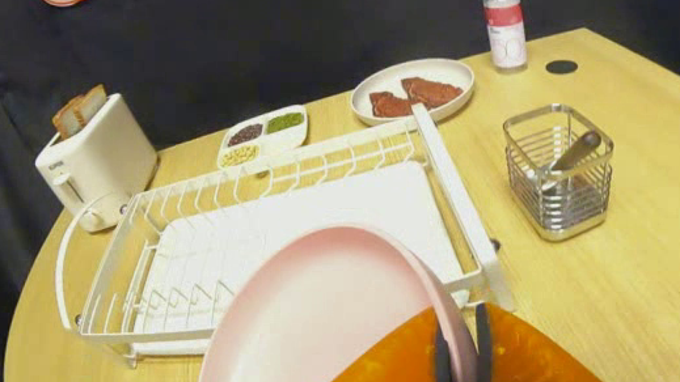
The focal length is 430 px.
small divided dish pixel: 265,135
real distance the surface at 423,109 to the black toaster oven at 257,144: Not in view
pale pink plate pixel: 311,322
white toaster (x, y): 97,161
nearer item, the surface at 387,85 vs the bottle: The bottle
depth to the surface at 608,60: 546 mm
